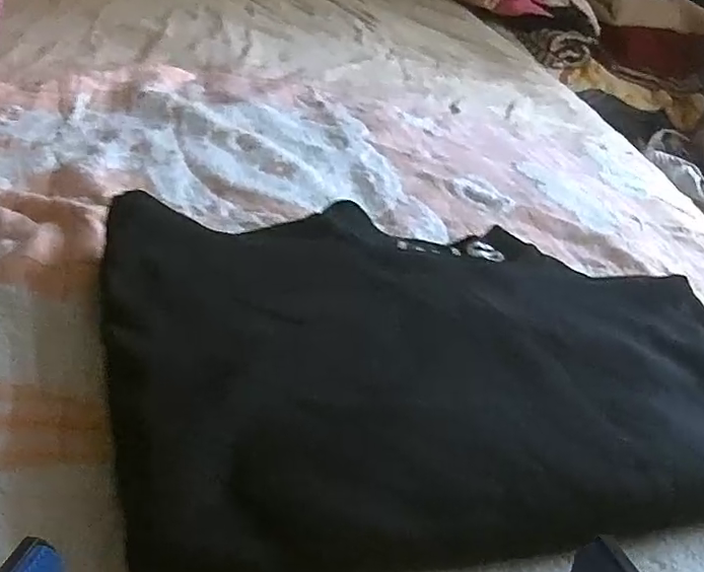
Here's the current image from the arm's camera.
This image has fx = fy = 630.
the point at <235, 234> camera range	14.2 inches
the point at <258, 507> camera depth	8.0 inches
nearer the camera, the point at <341, 166> or the point at <157, 31>	The point at <341, 166>
the point at <557, 212> distance to camera	22.7 inches
the point at <303, 307> depth from viewpoint	11.9 inches
camera depth of the point at <166, 92>	22.5 inches
